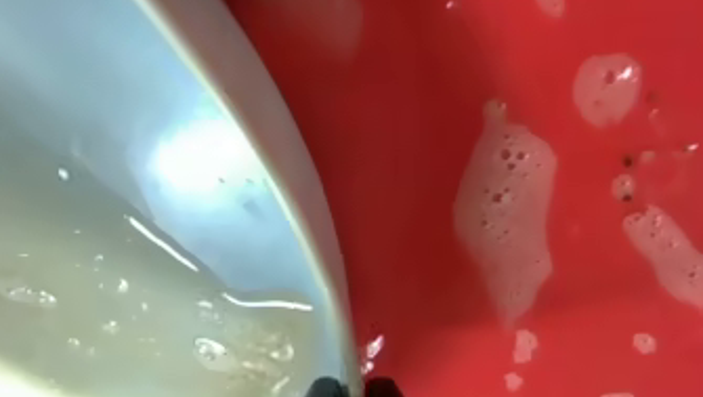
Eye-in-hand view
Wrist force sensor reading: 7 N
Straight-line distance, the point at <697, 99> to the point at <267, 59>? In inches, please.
about 1.9 inches
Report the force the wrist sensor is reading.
7 N
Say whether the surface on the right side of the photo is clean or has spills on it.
It has spills on it
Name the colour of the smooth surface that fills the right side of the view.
The surface is red.
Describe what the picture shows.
A close-up shows the edge of a pale, shiny, wet container with dark gripper tips at its rim, next to a red surface spotted with bubbly liquid.
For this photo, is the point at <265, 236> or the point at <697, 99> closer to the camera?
the point at <697, 99>
